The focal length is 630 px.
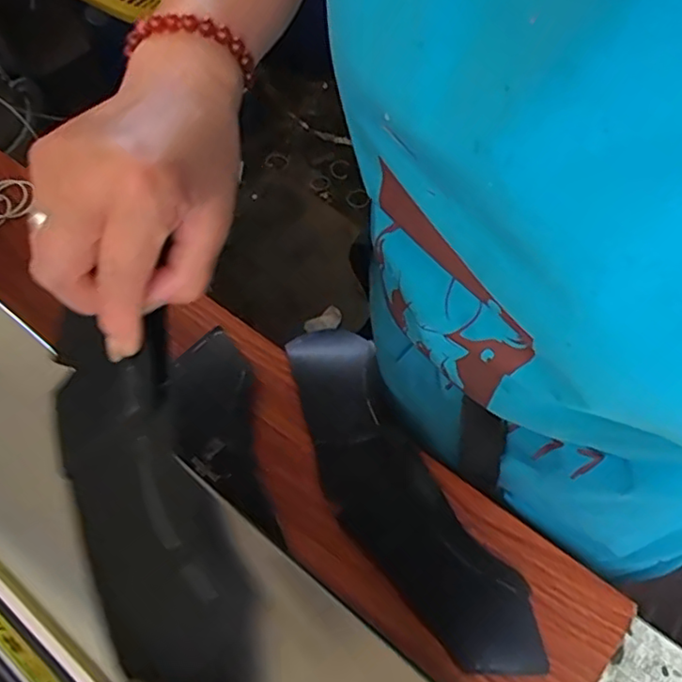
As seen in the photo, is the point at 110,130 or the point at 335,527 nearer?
the point at 110,130

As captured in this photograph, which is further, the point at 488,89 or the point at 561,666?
the point at 561,666

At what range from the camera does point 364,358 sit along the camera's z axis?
0.545m

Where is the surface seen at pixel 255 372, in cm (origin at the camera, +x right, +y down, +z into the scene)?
(-7.3, 2.7, 53.0)

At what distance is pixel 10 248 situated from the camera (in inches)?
24.44

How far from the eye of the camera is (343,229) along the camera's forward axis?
146.4 cm

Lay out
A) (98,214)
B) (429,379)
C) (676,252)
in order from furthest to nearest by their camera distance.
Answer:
(429,379), (98,214), (676,252)

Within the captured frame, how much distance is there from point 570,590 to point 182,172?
1.323 ft

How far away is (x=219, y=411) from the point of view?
512 millimetres

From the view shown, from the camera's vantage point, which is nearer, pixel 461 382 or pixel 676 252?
pixel 676 252

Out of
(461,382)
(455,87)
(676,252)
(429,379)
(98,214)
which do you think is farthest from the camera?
(429,379)

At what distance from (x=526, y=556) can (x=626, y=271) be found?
36.6 cm

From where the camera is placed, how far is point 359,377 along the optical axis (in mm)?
537

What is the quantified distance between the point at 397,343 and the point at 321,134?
1278mm

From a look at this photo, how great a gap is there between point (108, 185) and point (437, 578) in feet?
1.227

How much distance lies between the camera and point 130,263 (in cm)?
24.6

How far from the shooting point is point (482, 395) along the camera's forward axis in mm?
314

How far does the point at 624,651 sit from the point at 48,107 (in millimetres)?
1330

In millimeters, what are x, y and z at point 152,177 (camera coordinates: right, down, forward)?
(-72, -63, 237)

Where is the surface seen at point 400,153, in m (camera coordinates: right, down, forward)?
(0.021, -0.068, 0.227)

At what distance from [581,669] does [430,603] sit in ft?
0.362

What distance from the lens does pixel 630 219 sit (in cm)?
15.4

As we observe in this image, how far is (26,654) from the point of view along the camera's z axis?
25.7 cm
